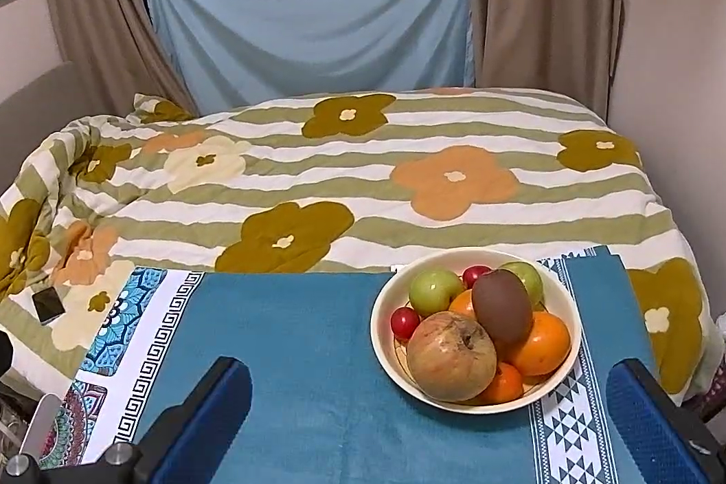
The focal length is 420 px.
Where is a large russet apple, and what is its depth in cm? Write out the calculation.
Position in the image: (451, 355)
Opposite edges: (415, 328), (486, 388)
Size in pixels = sqrt((486 - 415)**2 + (388 - 328)**2) = 93 px
True size ~ 7.2 cm
Depth = focal length * true size / size in pixels = 420 * 7.2 / 93 = 32.5 cm
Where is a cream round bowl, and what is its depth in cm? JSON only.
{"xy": [553, 379], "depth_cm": 34.0}
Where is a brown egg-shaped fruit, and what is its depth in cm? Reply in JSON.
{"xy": [501, 305], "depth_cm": 34.2}
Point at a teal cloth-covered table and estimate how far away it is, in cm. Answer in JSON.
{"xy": [316, 462], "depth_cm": 32.1}
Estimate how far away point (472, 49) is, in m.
1.460
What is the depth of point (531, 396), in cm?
32.7
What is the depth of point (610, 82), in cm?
135.9
